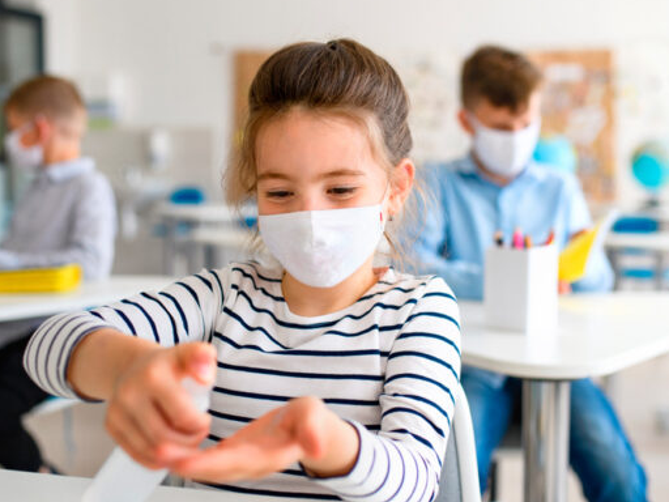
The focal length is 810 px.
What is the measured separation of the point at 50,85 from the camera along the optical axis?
7.34ft

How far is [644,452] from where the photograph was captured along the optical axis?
2.76 meters

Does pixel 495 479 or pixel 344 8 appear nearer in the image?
pixel 495 479

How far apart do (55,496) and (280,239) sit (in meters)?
0.35

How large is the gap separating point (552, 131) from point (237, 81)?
8.45 ft

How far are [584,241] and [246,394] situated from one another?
844mm

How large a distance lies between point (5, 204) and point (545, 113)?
4.14 meters

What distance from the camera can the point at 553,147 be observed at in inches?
171

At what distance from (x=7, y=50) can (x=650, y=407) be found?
205 inches

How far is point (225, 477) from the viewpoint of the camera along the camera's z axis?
0.54 metres

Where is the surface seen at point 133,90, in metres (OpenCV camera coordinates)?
(-1.70, -1.36, 6.94)

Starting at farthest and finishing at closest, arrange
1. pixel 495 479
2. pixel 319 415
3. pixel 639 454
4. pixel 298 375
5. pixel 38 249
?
pixel 639 454
pixel 38 249
pixel 495 479
pixel 298 375
pixel 319 415

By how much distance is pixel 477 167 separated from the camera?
1919 millimetres

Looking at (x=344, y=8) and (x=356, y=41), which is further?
(x=344, y=8)

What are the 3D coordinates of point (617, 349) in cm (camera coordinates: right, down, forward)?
(42, 15, 120)

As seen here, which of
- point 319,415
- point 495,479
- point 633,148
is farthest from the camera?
point 633,148

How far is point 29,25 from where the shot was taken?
6.48 m

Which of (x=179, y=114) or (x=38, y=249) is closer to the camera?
(x=38, y=249)

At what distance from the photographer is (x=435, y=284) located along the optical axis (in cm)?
94

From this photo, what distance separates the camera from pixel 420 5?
20.8ft

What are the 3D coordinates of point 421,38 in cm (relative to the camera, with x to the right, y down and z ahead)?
(68, -166, 633)

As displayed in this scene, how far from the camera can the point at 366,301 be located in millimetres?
931

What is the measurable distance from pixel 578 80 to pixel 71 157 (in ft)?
15.1
